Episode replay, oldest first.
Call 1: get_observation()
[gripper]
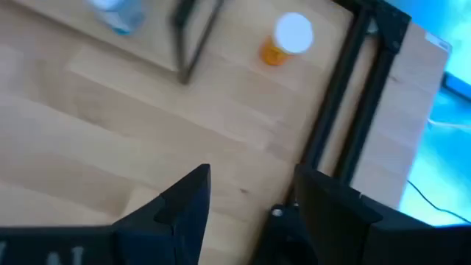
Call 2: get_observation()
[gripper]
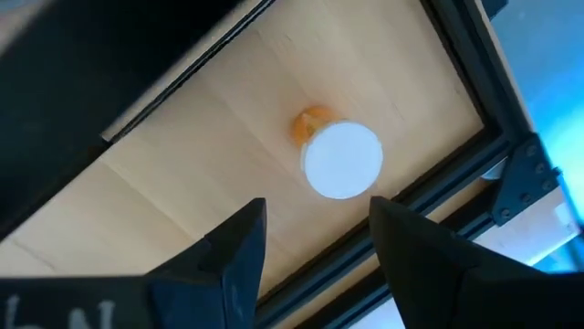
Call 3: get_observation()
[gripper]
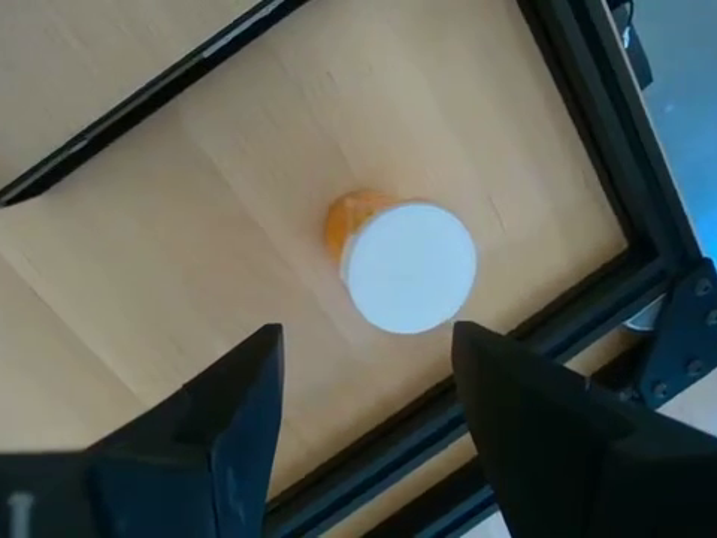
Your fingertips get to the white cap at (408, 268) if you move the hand 1.6 centimetres to the right, 0.0 centimetres up and 5.3 centimetres forward.
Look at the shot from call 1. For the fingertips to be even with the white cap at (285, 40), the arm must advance 17.4 centimetres.
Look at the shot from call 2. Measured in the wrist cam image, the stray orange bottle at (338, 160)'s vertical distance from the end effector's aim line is 0.3 centimetres up.
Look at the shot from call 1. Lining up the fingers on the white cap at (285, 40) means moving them 4.3 centimetres to the right and 5.7 centimetres up.
